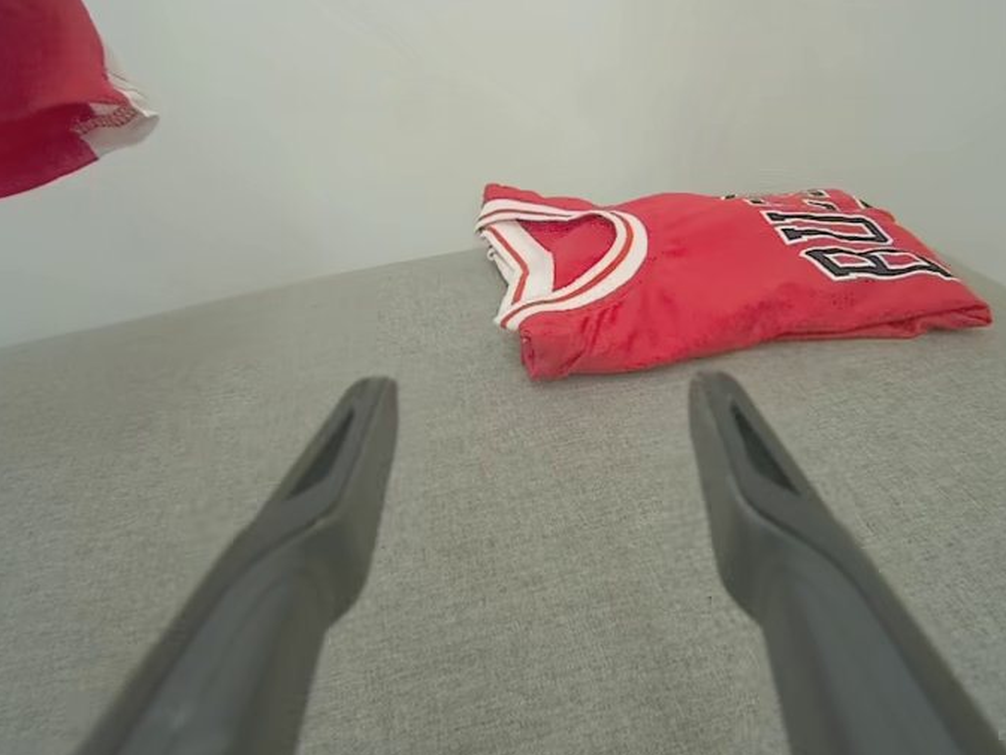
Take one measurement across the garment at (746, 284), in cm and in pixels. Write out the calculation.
Actual size: about 20.9 cm
Endpoints: (506, 280), (969, 289)
Apparent size = sqrt((969 - 506)^2 + (289 - 280)^2) = 463 px
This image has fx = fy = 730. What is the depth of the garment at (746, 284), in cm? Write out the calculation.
Depth = focal length * actual size / apparent size = 730 * 20.9 / 463 = 33.0 cm
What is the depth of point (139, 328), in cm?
40.1
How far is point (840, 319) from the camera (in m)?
0.319
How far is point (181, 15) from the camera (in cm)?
50.1
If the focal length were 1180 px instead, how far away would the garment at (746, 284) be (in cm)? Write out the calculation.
Depth = focal length * actual size / apparent size = 1180 * 20.9 / 463 = 53.3 cm
